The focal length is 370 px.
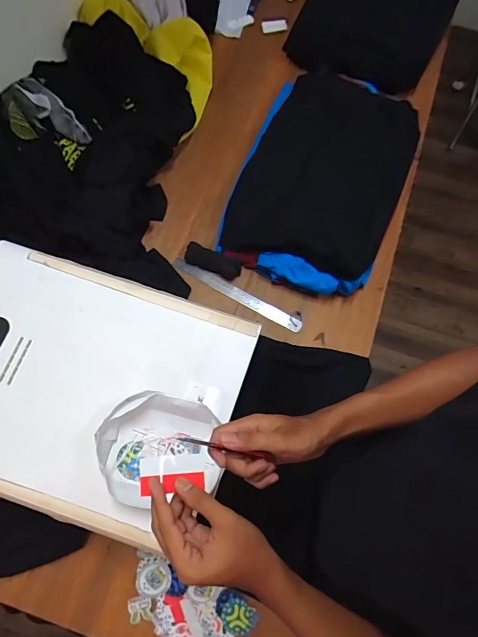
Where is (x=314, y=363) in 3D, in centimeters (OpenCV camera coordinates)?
(15.6, 10.1, 75.6)

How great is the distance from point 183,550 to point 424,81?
1.510 metres

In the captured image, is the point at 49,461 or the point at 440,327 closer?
the point at 49,461

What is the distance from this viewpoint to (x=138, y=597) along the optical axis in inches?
22.40

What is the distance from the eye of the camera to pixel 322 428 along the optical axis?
1.314 ft

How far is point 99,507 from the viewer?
50.4cm

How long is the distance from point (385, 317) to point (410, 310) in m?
0.123

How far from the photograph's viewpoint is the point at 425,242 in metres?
1.888

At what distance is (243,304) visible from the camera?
84.3 cm

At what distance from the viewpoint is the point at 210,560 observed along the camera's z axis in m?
0.302

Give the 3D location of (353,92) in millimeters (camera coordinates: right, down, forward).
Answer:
(283, -539, 1043)

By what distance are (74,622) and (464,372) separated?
0.732 m

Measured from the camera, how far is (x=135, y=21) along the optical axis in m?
1.024

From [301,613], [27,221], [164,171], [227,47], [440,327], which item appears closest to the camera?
[301,613]

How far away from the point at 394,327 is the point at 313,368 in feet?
3.648

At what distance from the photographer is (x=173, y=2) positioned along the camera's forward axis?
109.3 cm

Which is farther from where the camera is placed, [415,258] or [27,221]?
[415,258]

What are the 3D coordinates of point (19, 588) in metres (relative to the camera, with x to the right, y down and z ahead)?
(-0.398, 0.491, 0.574)

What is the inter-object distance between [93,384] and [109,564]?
1.134ft

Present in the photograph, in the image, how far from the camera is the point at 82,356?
0.603 metres

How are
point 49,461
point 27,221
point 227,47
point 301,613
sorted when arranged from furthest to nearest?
1. point 227,47
2. point 27,221
3. point 49,461
4. point 301,613

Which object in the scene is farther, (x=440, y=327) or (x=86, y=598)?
(x=440, y=327)

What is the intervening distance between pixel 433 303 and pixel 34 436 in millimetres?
1759
